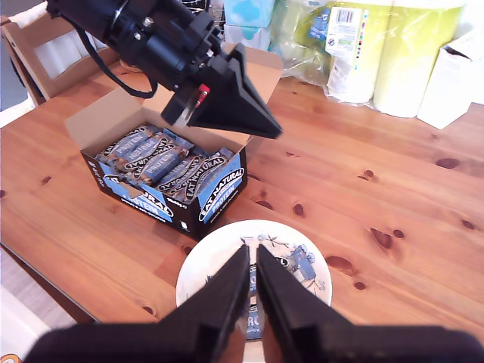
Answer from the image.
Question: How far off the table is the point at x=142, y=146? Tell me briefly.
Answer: It's 64 millimetres up.

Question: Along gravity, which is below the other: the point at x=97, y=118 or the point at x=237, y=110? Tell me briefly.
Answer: The point at x=97, y=118 is lower.

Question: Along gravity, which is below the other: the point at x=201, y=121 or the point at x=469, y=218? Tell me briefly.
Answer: It's the point at x=469, y=218.

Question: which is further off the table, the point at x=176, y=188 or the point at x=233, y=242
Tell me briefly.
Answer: The point at x=176, y=188 is higher.

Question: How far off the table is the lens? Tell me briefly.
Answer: The camera is at 433 millimetres.

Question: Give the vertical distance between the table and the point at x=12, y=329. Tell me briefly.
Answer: It's 16 millimetres up.

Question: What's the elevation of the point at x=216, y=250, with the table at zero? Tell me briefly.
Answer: Its height is 24 millimetres.

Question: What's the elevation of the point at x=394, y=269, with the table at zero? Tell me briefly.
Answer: It's 0 millimetres up.

